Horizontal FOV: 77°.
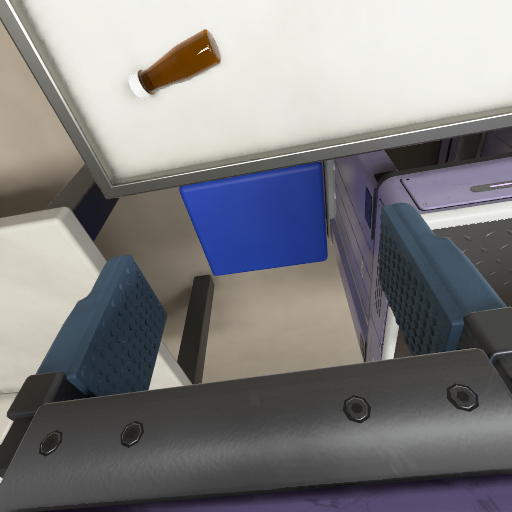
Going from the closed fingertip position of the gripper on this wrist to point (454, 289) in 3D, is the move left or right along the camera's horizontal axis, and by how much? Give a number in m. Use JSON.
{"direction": "right", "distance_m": 0.047}

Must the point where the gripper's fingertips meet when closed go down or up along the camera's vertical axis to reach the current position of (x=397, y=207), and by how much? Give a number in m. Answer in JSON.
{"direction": "up", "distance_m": 0.021}

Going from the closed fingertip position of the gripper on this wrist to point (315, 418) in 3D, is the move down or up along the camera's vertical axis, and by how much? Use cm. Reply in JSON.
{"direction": "down", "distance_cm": 2.5}

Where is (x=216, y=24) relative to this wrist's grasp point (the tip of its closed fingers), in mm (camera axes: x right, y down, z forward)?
(-54, -313, 297)

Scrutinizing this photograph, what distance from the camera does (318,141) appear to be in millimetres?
536

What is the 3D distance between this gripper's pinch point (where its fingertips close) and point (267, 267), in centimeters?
106.2

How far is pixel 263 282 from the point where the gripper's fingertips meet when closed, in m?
1.778

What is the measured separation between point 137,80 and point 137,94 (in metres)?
0.018

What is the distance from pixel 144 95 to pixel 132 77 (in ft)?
0.085

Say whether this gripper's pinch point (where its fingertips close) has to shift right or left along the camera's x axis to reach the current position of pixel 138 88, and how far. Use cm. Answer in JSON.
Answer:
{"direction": "left", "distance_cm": 16.6}

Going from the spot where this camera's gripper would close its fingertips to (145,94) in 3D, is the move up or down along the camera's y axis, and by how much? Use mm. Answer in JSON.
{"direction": "up", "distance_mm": 235}

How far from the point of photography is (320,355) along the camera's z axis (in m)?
2.445

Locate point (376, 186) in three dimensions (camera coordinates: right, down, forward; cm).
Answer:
(21.8, -12.6, 58.1)

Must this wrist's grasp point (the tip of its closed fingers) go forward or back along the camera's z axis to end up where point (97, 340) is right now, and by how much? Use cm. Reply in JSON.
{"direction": "back", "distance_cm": 3.4}

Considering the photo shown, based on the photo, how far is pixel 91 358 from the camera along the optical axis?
0.306ft

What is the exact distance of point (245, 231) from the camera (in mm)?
1079

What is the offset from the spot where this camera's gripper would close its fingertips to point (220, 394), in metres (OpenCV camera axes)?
(-0.009, 0.023, -0.066)

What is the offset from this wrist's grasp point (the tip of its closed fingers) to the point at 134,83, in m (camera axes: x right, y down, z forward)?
(-0.171, -0.245, 0.316)

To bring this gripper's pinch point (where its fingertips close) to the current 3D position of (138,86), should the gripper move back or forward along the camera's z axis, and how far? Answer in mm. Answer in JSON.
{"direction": "forward", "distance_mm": 317}
